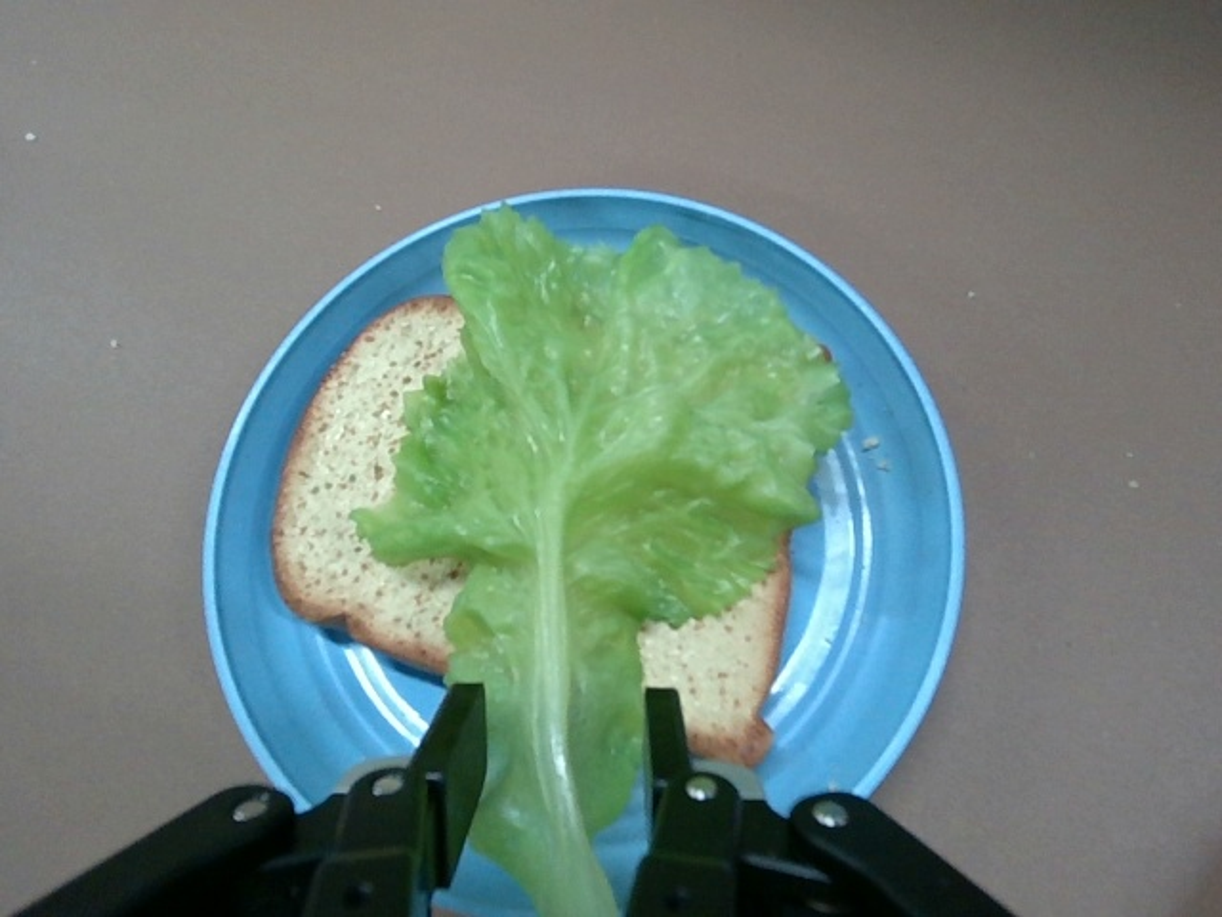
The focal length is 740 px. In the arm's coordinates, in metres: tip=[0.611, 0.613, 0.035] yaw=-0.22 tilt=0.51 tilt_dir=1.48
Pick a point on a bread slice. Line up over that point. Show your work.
Bread slice: at (722, 658)
Where the gripper would land: (567, 731)
Offset right in the image ≈ 0.036 m
Offset up in the image ≈ 0.017 m
Image right, in the arm's axes = (cos(yaw), sin(yaw)) = (cos(-0.22), sin(-0.22)) = (0.976, -0.218)
Image up, in the arm's axes = (-sin(yaw), cos(yaw)) = (0.218, 0.976)
Move = offset right × image right + offset up × image up = 0.036 × (0.976, -0.218) + 0.017 × (0.218, 0.976) = (0.039, 0.009) m
Target = tip + move = (0.611, 0.613) + (0.039, 0.009) = (0.650, 0.622) m
Length of the move = √(0.039² + 0.009²) = 0.040 m
Lined up before moving (within 0.02 m)? 0.040 ≥ 0.02, so no
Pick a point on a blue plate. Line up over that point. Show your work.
Blue plate: at (325, 705)
Where the gripper would land: (567, 731)
Offset right in the image ≈ -0.067 m
Offset up in the image ≈ 0.008 m
Image right, in the arm's axes = (cos(yaw), sin(yaw)) = (cos(-0.22), sin(-0.22)) = (0.976, -0.218)
Image up, in the arm's axes = (-sin(yaw), cos(yaw)) = (0.218, 0.976)
Move = offset right × image right + offset up × image up = -0.067 × (0.976, -0.218) + 0.008 × (0.218, 0.976) = (-0.064, 0.022) m
Target = tip + move = (0.611, 0.613) + (-0.064, 0.022) = (0.547, 0.635) m
Length of the move = √((-0.064)² + 0.022²) = 0.068 m
Lined up before moving (within 0.02 m)? 0.068 ≥ 0.02, so no
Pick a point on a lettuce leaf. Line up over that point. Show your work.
Lettuce leaf: at (617, 440)
Where the gripper would land: (567, 731)
Offset right in the image ≈ 0.013 m
Offset up in the image ≈ 0.064 m
Image right, in the arm's axes = (cos(yaw), sin(yaw)) = (cos(-0.22), sin(-0.22)) = (0.976, -0.218)
Image up, in the arm's axes = (-sin(yaw), cos(yaw)) = (0.218, 0.976)
Move = offset right × image right + offset up × image up = 0.013 × (0.976, -0.218) + 0.064 × (0.218, 0.976) = (0.027, 0.060) m
Target = tip + move = (0.611, 0.613) + (0.027, 0.060) = (0.638, 0.673) m
Length of the move = √(0.027² + 0.060²) = 0.066 m
Lined up before moving (within 0.02 m)? 0.066 ≥ 0.02, so no
